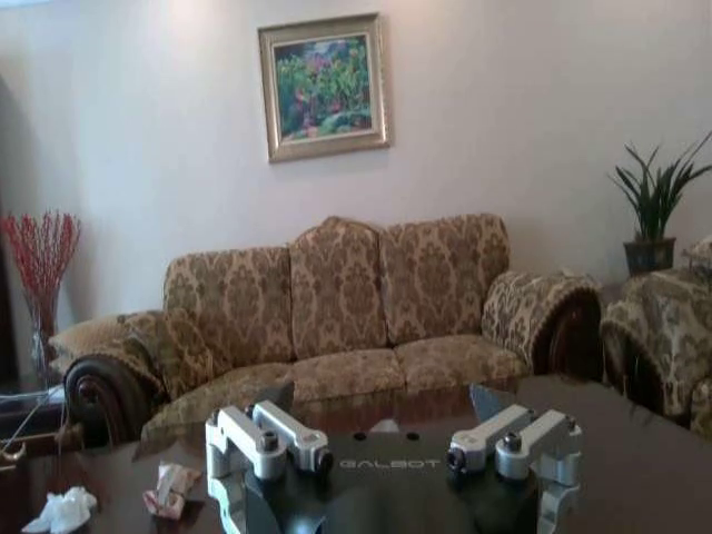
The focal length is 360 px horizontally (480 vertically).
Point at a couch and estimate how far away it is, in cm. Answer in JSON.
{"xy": [323, 318], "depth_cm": 201.7}
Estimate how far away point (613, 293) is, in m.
2.184
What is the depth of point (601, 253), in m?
2.351
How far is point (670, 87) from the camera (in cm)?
231.3
